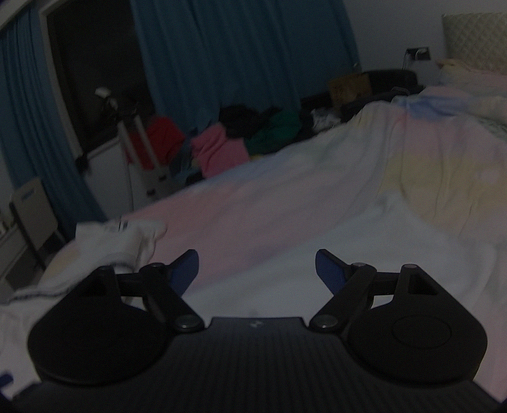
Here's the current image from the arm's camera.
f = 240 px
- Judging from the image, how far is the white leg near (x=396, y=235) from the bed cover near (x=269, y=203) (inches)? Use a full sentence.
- The Euclidean distance from the white leg near (x=396, y=235) to the bed cover near (x=269, y=203) measures 9.0 inches.
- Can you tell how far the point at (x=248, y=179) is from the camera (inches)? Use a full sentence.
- In camera coordinates, the point at (x=248, y=179) has a depth of 21.2 inches.
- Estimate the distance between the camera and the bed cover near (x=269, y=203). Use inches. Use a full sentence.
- The range from the camera to the bed cover near (x=269, y=203) is 16.8 inches.
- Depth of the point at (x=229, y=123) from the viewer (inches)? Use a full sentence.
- The point at (x=229, y=123) lies at roughly 54.8 inches from the camera.
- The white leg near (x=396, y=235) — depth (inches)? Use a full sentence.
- From the lens, the white leg near (x=396, y=235) is about 10.8 inches away.
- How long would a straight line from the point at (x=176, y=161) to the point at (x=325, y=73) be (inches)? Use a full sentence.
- A string stretched from the point at (x=176, y=161) to the point at (x=325, y=73) would measure 47.5 inches.
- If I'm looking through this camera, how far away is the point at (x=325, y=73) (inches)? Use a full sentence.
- The z-distance from the camera to the point at (x=325, y=73) is 58.0 inches.
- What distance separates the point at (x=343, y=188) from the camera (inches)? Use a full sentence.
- The photo places the point at (x=343, y=188) at a depth of 16.2 inches.
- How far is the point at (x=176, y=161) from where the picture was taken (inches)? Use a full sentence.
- The estimated depth of the point at (x=176, y=161) from the camera is 54.1 inches.
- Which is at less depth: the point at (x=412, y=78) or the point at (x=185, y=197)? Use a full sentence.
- Of the point at (x=412, y=78) and the point at (x=185, y=197), the camera is closer to the point at (x=185, y=197).
